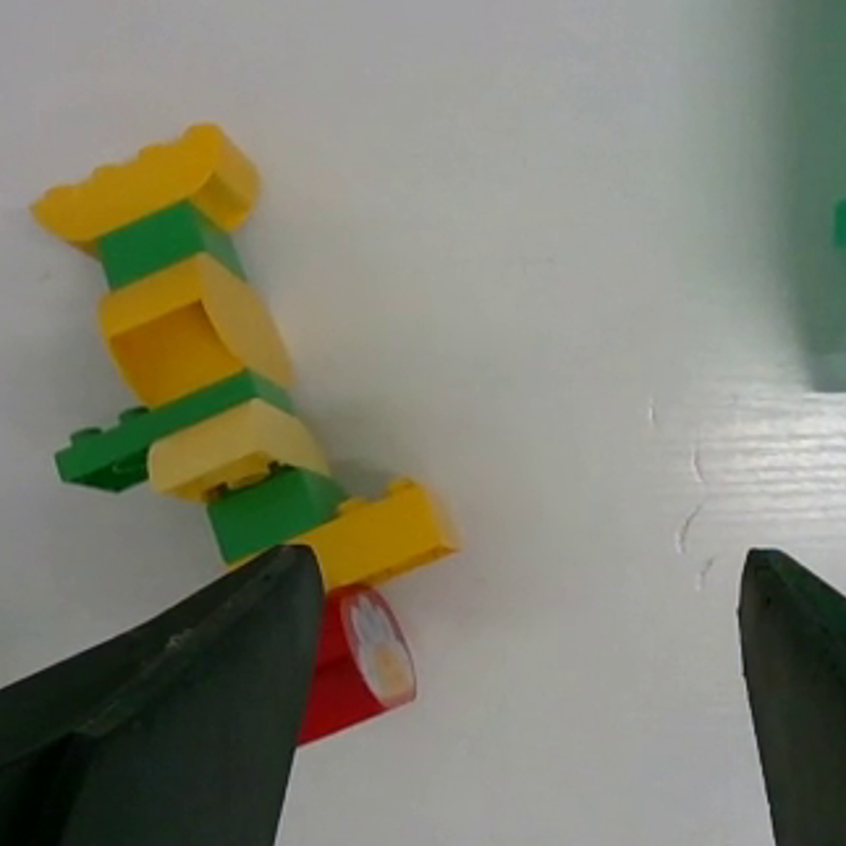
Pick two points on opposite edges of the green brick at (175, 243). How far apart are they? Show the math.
Real size: about 3.8 cm
Edge pixels: (98, 251), (228, 238)
Size in pixels = sqrt((228 - 98)^2 + (251 - 238)^2) = 131 px
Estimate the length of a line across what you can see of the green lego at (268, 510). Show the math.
Real size: about 3.8 cm
Edge pixels: (215, 534), (332, 482)
Size in pixels = sqrt((332 - 215)^2 + (534 - 482)^2) = 128 px
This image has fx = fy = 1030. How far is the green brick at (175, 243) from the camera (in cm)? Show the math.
Distance = focal length * real size / size in pixels = 1030 * 3.8 / 131 = 29.9 cm
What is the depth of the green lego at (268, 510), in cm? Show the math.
Distance = focal length * real size / size in pixels = 1030 * 3.8 / 128 = 30.6 cm
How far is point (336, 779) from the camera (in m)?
0.353
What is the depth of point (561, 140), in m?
0.341
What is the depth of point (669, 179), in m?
0.342
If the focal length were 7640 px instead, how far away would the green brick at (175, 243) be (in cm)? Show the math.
Distance = focal length * real size / size in pixels = 7640 * 3.8 / 131 = 221.6 cm
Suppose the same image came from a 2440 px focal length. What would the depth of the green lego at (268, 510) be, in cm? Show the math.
Distance = focal length * real size / size in pixels = 2440 * 3.8 / 128 = 72.4 cm
